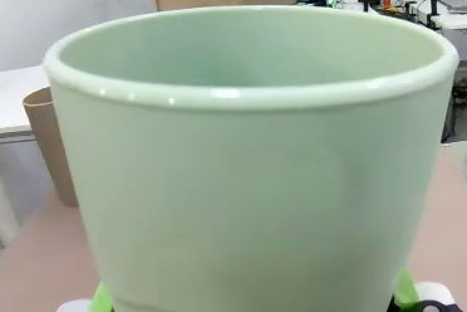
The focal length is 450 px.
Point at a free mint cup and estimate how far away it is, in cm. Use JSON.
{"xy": [251, 146], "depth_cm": 5.9}
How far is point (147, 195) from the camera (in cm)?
6.7
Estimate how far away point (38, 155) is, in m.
2.29
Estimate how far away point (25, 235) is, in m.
0.57
